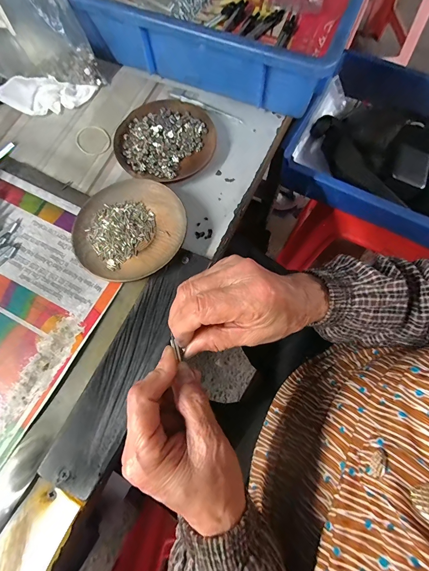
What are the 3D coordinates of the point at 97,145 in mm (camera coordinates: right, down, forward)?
(-142, -170, 347)

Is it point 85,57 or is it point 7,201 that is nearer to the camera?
point 7,201

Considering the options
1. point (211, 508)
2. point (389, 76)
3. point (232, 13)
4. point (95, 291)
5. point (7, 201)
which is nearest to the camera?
point (211, 508)

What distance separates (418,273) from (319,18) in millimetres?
390

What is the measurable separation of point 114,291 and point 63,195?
0.439 ft

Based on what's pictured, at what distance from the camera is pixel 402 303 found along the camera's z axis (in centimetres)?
26.0

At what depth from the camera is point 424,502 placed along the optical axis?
0.570 feet

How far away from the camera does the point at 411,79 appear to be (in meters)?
0.515

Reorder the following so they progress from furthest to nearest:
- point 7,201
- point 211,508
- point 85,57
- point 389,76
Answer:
1. point 389,76
2. point 85,57
3. point 7,201
4. point 211,508

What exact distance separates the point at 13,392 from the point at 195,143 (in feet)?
1.040

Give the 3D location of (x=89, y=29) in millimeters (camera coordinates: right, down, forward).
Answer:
(-153, -314, 350)

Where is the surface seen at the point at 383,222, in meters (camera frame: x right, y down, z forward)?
(0.276, -0.104, 0.469)

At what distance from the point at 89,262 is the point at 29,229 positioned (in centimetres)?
9.2

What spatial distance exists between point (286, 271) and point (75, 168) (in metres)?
0.356

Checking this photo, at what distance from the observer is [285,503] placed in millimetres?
276

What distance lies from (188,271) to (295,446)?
0.214 meters

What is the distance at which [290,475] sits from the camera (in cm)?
28.7

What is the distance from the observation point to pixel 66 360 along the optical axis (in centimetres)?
26.5

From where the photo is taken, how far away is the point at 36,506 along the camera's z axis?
229 millimetres

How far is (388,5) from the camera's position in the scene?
1.250m

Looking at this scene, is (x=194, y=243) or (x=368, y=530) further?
(x=194, y=243)

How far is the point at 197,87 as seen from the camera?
37.4 centimetres

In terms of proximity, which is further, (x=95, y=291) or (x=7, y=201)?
(x=7, y=201)
